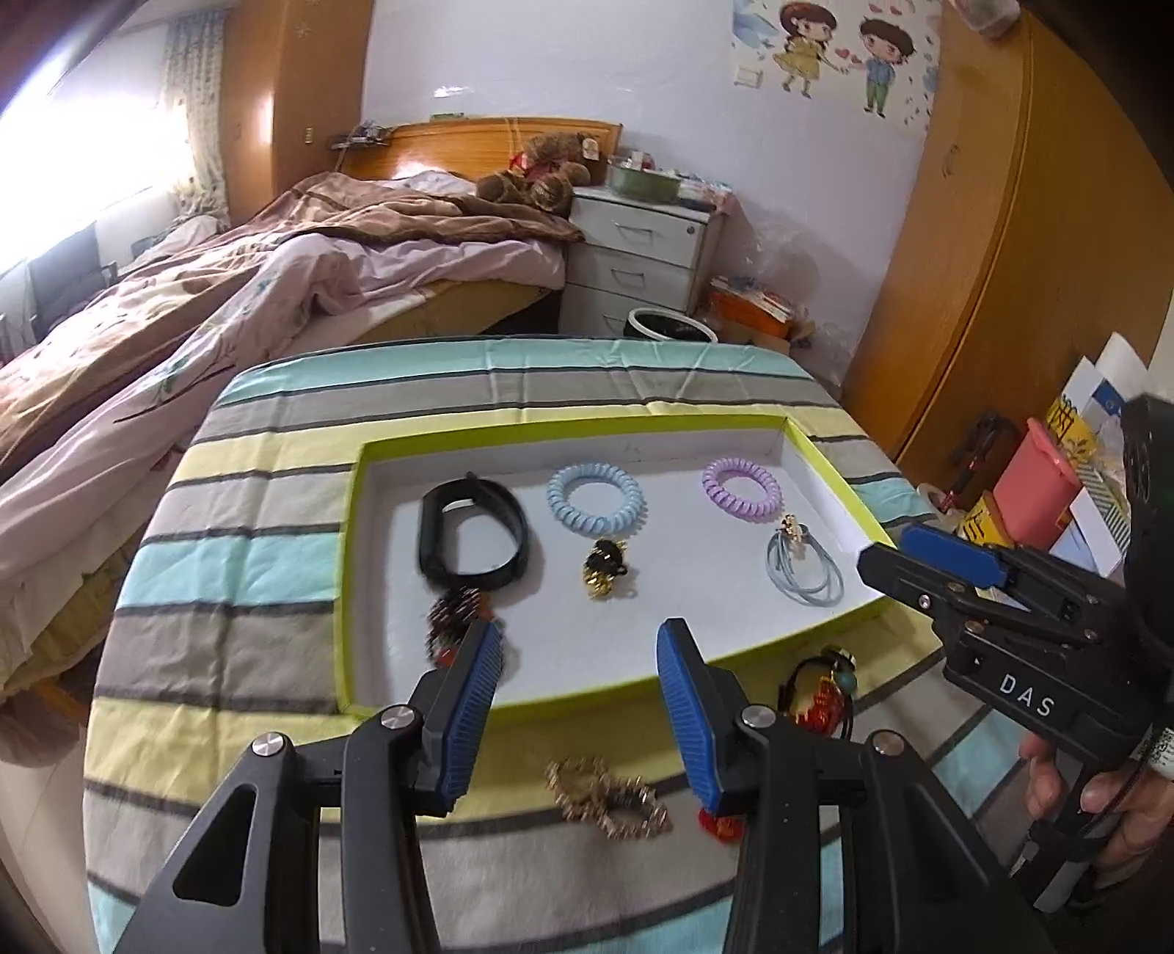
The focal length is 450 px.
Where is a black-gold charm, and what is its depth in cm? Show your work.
Location: (605, 564)
Edge pixels: (605, 539), (605, 596)
Span in the image = 596 - 539 = 57 px
Actual span ≈ 2.7 cm
Depth = focal length × actual span / span in the image = 450 × 2.7 / 57 = 21.3 cm
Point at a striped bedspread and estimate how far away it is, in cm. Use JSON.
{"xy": [218, 647], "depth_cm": 15.1}
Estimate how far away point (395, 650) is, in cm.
17.5
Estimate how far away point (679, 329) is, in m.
1.167
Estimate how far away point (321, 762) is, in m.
0.065
